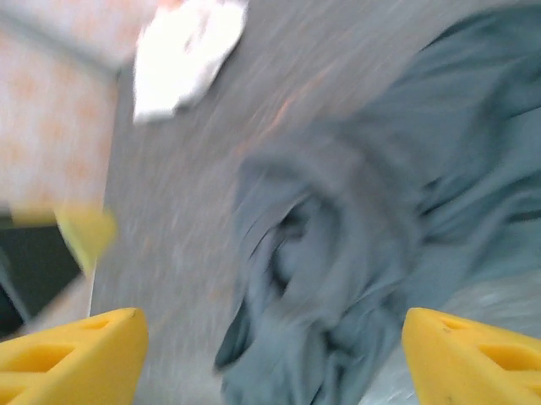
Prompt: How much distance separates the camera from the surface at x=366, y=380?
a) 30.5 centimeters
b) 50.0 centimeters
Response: a) 30.5 centimeters

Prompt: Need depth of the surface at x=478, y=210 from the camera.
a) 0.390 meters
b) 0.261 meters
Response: b) 0.261 meters

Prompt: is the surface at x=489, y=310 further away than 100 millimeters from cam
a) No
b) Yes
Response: b) Yes

